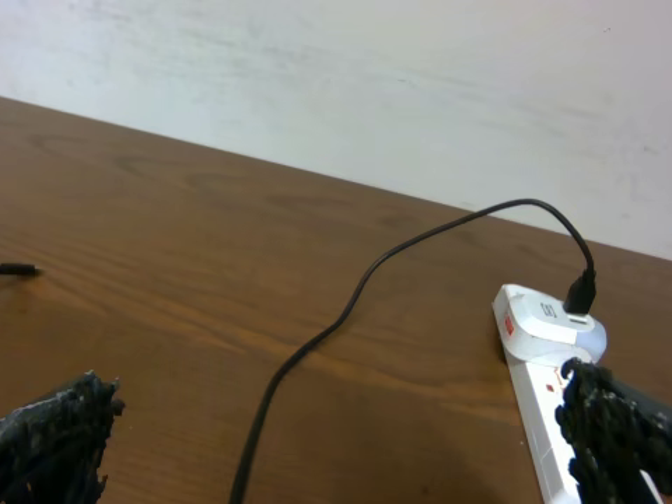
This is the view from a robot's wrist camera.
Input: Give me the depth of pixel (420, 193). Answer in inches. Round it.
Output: Around 24 inches.
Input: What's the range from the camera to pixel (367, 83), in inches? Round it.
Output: Around 22 inches.
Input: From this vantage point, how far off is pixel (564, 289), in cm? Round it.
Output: Around 46 centimetres.
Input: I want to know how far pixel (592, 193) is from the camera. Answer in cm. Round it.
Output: Around 58 centimetres.
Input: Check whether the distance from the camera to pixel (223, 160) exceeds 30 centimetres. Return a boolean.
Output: True
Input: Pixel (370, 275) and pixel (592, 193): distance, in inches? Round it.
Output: Around 14 inches.
